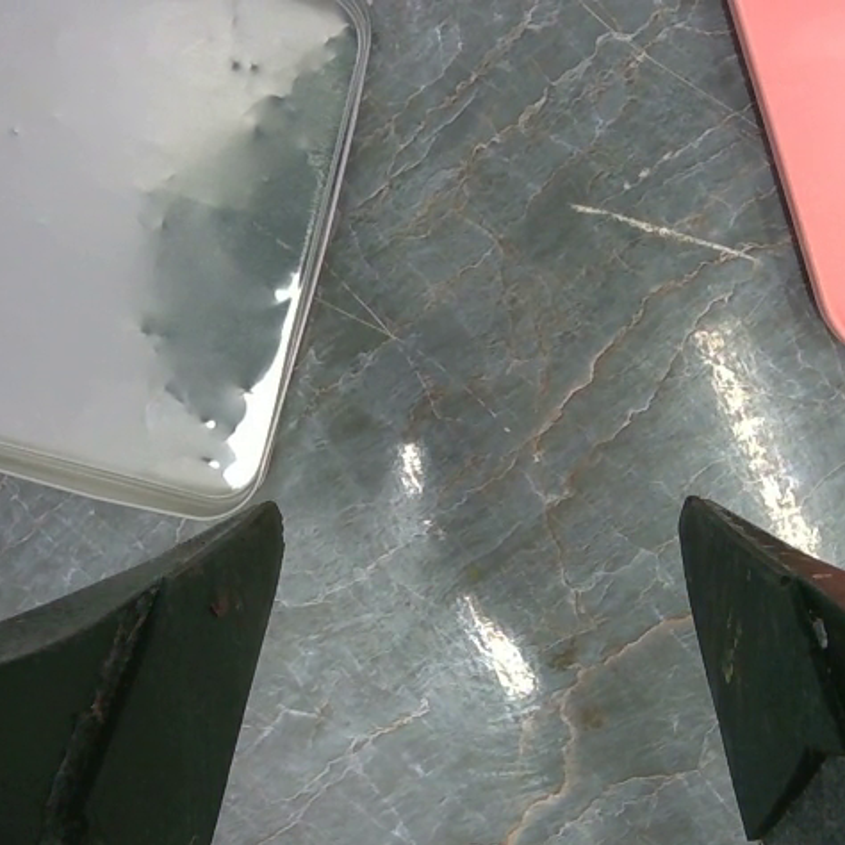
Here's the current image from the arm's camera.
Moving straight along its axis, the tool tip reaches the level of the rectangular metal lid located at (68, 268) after 112 mm.
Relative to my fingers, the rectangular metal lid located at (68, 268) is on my left.
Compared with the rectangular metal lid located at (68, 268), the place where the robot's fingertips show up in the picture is lower.
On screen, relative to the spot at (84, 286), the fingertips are lower.
